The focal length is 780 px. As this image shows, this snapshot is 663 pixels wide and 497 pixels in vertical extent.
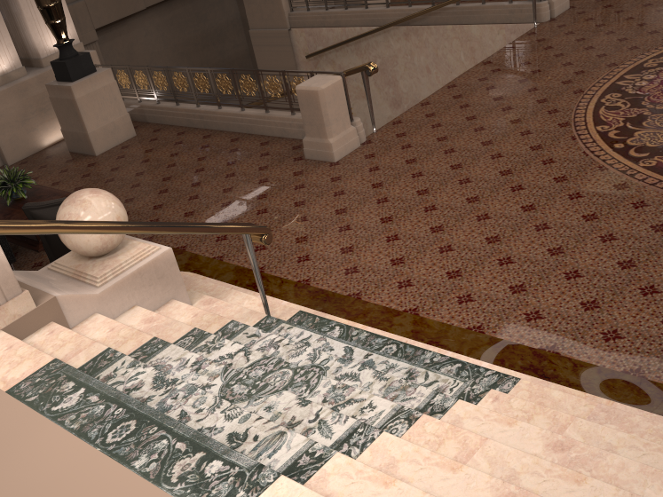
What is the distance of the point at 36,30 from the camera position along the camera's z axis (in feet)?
37.0

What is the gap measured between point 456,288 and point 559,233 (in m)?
1.03

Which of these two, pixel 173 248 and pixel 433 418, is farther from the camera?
pixel 173 248

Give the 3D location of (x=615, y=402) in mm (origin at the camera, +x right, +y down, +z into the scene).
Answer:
(1623, 884, 4507)

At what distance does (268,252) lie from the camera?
23.0 ft

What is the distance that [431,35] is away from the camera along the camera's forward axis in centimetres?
1270

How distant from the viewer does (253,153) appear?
30.5ft

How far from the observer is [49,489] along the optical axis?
10.9 feet

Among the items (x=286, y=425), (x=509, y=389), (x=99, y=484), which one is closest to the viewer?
(x=99, y=484)

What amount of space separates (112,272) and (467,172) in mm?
3722

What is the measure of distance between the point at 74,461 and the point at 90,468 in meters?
0.12

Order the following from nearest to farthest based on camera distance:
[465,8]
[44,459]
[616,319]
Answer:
[44,459] → [616,319] → [465,8]

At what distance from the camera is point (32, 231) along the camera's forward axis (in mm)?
4082

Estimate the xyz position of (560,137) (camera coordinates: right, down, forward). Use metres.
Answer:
(2.23, -1.07, 7.91)

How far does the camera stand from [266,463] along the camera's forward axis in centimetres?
340

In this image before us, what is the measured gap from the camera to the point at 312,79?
8531 mm

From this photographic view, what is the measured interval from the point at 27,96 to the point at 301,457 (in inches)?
363

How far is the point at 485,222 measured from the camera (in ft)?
22.0

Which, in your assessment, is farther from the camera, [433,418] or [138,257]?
[138,257]

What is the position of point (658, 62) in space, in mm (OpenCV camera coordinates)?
(3629, -2050, 9158)

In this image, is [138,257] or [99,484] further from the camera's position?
[138,257]

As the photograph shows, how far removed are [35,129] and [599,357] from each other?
895cm

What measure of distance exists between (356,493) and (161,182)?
6571mm
